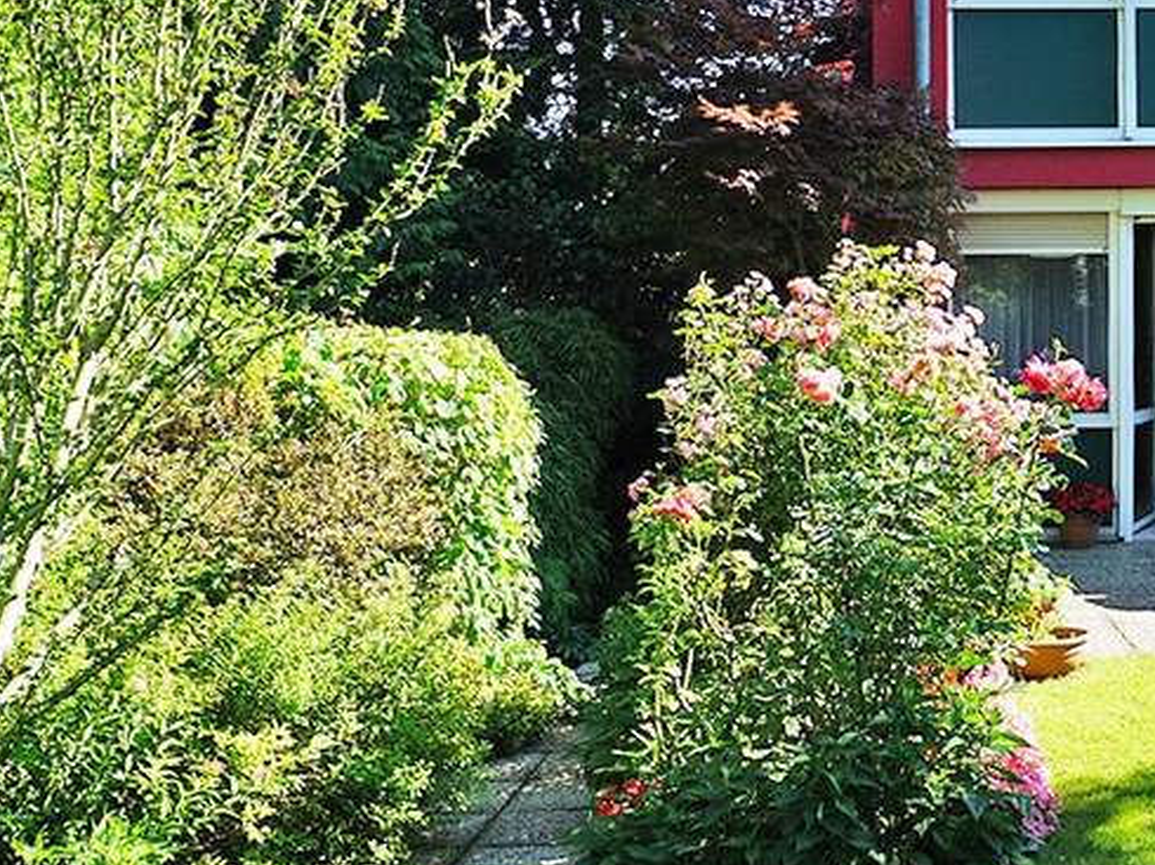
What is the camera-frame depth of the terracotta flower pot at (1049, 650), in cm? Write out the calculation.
Edges: (1012, 660), (1084, 648)
True span across the line of sight: about 33.2 cm
Span in pixels = sqrt((1084 - 1012)^2 + (660 - 648)^2) = 73 px
Focal length: about 1610 px
Depth = focal length * true span / span in pixels = 1610 * 33.2 / 73 = 732.2 cm
